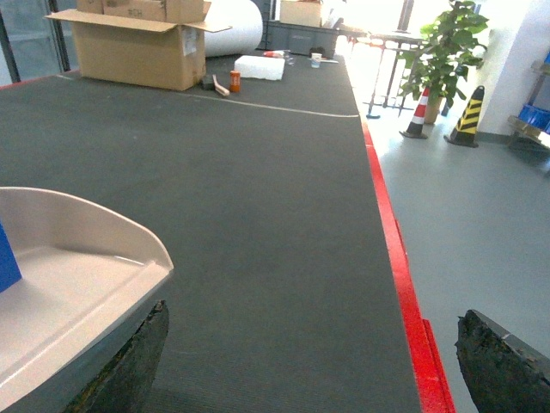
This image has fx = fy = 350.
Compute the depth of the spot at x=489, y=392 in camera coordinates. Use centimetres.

8.4 centimetres.

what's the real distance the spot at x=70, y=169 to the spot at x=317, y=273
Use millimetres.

609 millimetres.

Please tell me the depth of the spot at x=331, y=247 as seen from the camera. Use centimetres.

61.4 centimetres.

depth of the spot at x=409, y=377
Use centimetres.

39.9 centimetres.

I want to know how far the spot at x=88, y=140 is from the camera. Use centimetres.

91.4 centimetres.

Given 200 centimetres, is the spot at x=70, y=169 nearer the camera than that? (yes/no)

Yes.

